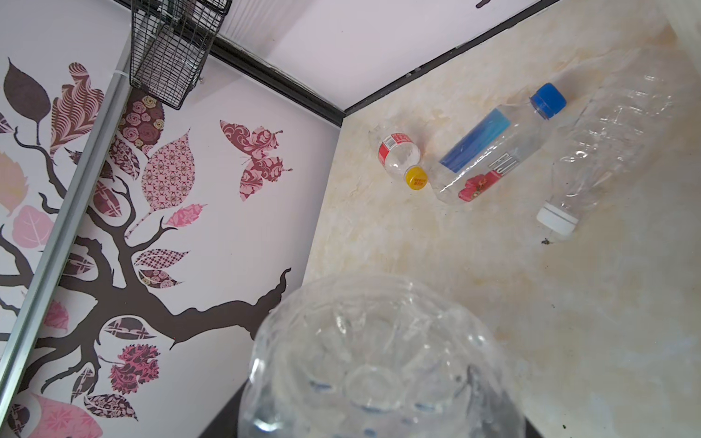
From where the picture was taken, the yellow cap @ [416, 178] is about 45.1 centimeters away.
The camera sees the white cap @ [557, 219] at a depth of 28.0 centimeters.
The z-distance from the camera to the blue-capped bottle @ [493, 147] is 36.1 centimeters.
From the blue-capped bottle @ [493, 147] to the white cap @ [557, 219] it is 11.7 centimeters.
